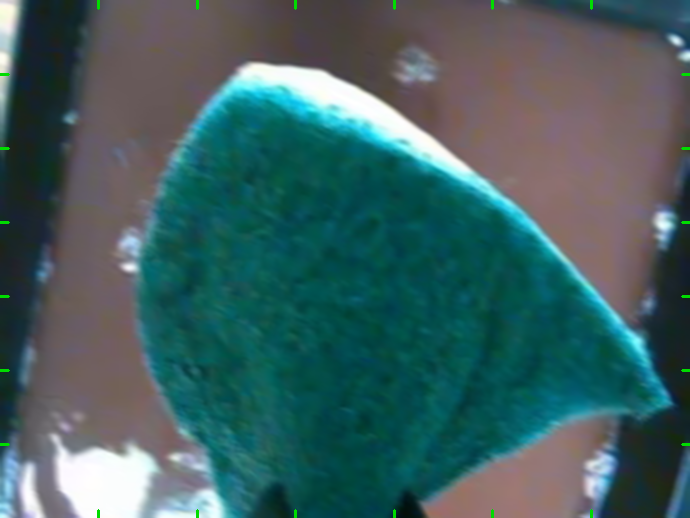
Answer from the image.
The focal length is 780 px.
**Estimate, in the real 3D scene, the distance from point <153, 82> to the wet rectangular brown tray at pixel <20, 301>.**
about 7.1 centimeters

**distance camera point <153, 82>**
about 21.7 centimeters

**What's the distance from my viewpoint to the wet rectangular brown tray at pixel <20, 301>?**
about 21.1 centimeters

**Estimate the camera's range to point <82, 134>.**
about 21.6 centimeters

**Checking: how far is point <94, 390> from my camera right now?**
about 22.5 centimeters

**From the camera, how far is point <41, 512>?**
about 22.8 centimeters

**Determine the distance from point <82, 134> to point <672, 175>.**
about 17.2 centimeters

